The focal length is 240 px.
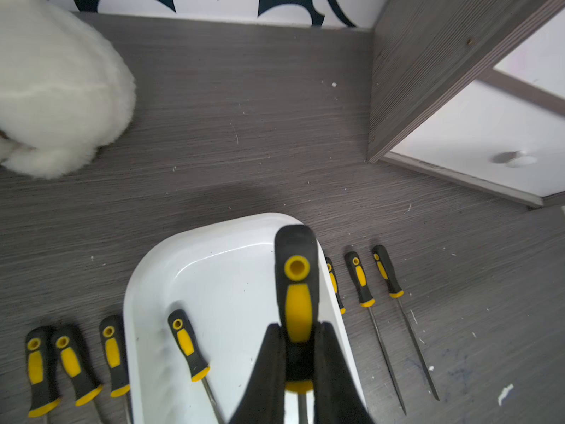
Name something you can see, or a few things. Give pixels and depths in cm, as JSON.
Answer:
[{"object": "white storage box", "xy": [132, 294], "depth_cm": 18.5}]

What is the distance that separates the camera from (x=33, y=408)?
7.90 inches

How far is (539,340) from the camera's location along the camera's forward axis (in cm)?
33.0

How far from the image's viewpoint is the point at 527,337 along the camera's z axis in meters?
0.327

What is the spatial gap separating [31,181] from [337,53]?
1.417ft

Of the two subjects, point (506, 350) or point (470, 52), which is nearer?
point (470, 52)

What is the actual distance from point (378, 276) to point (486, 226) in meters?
0.215

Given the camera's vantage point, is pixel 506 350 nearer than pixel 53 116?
No

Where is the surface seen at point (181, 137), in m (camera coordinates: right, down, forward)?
(-0.122, -0.085, 0.292)

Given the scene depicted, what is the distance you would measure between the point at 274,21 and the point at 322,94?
14.5cm

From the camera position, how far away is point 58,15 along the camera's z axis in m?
0.191

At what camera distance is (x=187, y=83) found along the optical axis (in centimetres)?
31.5

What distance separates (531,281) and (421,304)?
216 mm

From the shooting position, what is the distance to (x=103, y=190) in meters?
0.259

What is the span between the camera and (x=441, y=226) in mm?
342

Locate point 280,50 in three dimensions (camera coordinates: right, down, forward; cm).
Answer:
(-0.2, -23.8, 36.4)

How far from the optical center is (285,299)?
74 millimetres

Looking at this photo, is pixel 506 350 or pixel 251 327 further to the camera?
pixel 506 350
